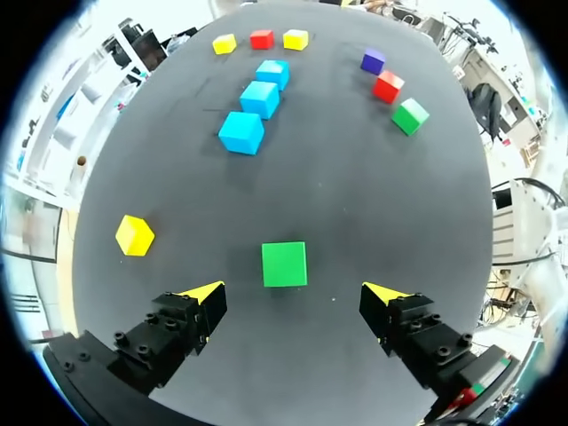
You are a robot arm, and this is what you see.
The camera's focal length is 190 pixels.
With the camera unmoved, the horizontal direction the yellow cube located at <135, 235> must move in to be centred is right.
Since the straddled blue cube located at <241, 133> won't move, the yellow cube located at <135, 235> must go to the right in the image to meet it.
The vertical direction in the picture that takes the straddled blue cube located at <241, 133> to the yellow cube located at <135, 235> is down.
